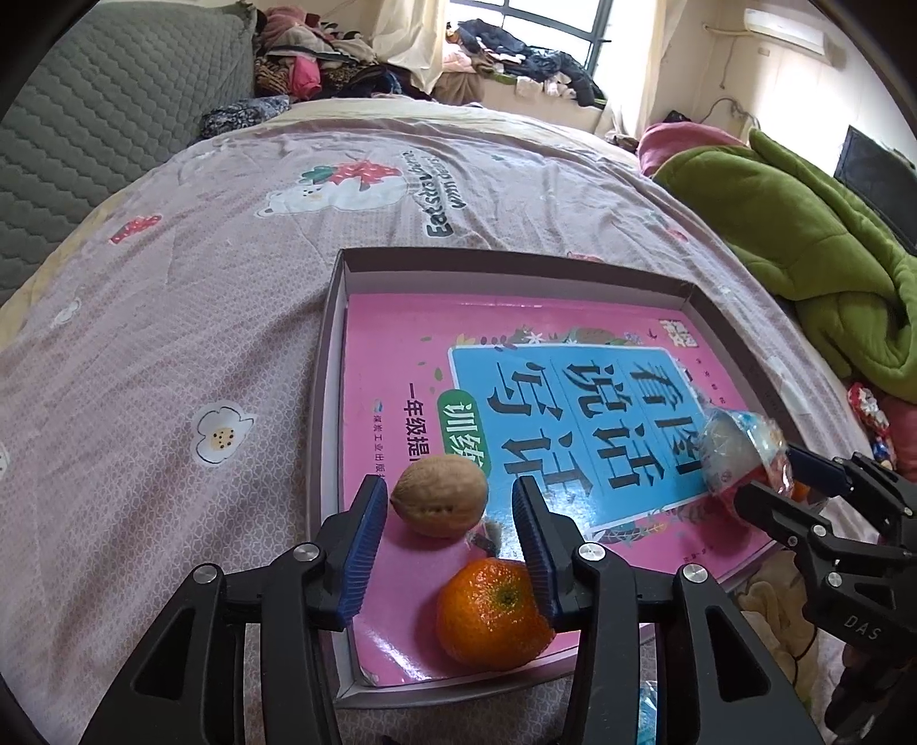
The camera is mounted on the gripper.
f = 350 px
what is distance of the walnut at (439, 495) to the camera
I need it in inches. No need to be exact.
5
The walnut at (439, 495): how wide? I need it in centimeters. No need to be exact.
3
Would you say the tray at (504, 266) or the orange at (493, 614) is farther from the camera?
tray
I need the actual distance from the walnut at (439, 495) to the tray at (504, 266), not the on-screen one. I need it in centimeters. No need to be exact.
17
